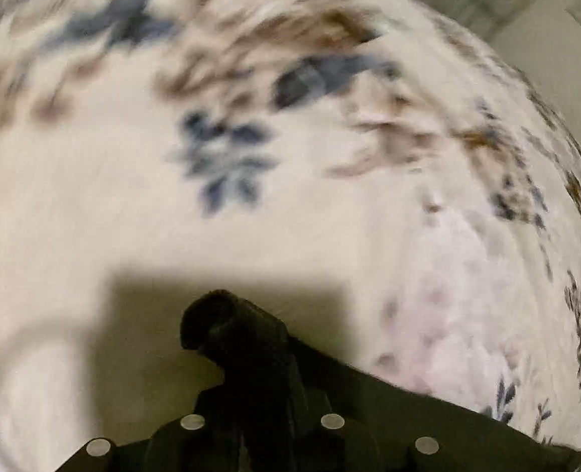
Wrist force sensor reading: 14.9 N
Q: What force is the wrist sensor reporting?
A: The wrist sensor is reporting a force of 14.9 N.
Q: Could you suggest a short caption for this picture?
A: Dark studded object against floral fabric
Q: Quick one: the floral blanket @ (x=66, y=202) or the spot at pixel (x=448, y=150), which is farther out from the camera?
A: spot at pixel (x=448, y=150)
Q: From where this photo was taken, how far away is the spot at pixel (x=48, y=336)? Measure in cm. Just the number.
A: 8.2
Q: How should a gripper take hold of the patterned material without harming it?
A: Pinch a fold gently, without tugging
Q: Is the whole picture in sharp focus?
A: No, much of it is blurry, especially toward the upper left.
